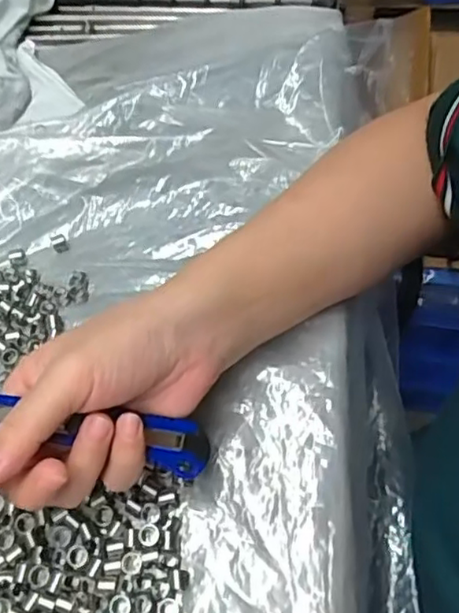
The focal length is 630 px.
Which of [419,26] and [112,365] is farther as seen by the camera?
[419,26]

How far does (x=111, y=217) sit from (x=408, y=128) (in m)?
0.19

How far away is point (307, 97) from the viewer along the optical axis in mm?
446

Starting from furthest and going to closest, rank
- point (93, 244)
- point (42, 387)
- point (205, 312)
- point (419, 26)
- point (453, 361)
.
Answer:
point (453, 361) → point (419, 26) → point (93, 244) → point (205, 312) → point (42, 387)

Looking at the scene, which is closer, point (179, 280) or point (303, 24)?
point (179, 280)

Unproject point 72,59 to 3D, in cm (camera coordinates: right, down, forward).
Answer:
(-12.0, -18.8, 47.3)

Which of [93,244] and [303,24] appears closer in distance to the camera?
[93,244]

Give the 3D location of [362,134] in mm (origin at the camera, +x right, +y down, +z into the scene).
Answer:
(76, -99, 365)

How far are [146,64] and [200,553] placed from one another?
349 millimetres

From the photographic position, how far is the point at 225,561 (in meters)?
0.30

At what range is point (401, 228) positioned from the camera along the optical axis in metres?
0.34

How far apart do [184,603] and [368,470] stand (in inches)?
6.88

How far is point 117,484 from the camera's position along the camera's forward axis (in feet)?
0.94

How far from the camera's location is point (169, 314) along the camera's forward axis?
0.931 ft

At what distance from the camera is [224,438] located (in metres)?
0.34

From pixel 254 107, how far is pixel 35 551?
316mm

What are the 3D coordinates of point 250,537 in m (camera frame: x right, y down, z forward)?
(0.010, 0.113, 0.310)

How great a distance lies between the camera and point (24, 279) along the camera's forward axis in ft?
1.27

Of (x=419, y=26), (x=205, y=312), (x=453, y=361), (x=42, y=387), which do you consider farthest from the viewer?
(x=453, y=361)

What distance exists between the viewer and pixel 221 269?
0.31 m

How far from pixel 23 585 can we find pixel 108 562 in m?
0.04

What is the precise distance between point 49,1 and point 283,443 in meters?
0.41

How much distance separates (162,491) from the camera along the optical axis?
31.8 cm
